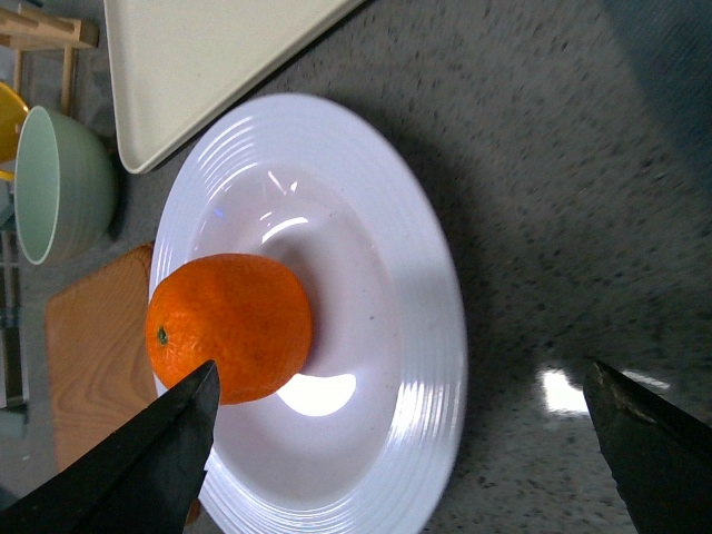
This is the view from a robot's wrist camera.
can u tell if the plate at (428, 266) is left or right of gripper
right

In the approach direction, what's the distance between the fingertips and the plate at (428, 266)? In millimeters, please. Just the number.
57

The orange at (228, 328), left or right of the fingertips, and how much? In millimeters, please. Just the number. Count right as positive.
-59

50 millimetres forward along the gripper axis — would that still leave it short of the orange at (228, 328)? Yes or no?
Yes.

